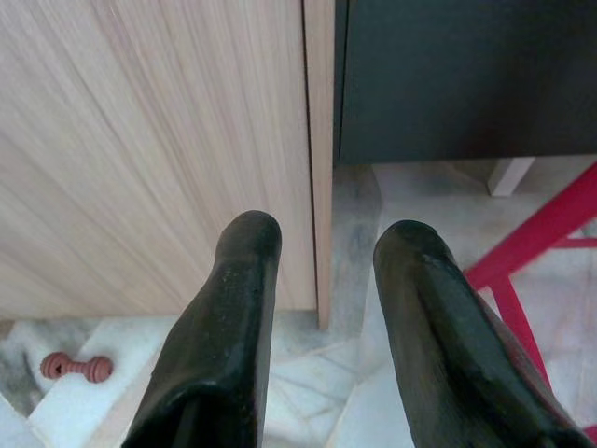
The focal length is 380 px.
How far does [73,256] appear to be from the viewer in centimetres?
40.8

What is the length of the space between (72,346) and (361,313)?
48.3 centimetres

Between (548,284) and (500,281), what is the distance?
0.185m

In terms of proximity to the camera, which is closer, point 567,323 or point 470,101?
point 470,101

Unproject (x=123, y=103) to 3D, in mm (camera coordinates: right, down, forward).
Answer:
(-111, -74, 238)

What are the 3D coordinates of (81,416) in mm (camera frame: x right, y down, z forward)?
(-328, 293, 569)

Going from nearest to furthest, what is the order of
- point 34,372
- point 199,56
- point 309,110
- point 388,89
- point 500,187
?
point 199,56 < point 309,110 < point 388,89 < point 34,372 < point 500,187

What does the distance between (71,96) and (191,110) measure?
0.072 meters

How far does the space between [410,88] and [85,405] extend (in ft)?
2.102

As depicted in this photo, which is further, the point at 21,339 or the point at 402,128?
the point at 21,339

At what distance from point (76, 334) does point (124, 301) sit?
199 millimetres

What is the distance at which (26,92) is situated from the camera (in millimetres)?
231

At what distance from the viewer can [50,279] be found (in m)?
0.456

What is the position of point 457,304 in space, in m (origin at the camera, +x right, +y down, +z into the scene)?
(0.027, 0.014, 0.065)

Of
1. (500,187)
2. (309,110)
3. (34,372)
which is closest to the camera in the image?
(309,110)

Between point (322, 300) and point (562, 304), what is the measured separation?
16.90 inches

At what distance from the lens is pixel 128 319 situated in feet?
2.134

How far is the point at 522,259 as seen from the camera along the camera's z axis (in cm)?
49.2

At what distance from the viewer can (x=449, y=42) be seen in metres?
0.378

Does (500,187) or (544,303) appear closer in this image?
(544,303)

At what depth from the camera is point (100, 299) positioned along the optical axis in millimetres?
509

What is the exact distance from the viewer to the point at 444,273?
0.239 feet

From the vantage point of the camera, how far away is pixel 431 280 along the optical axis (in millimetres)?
71
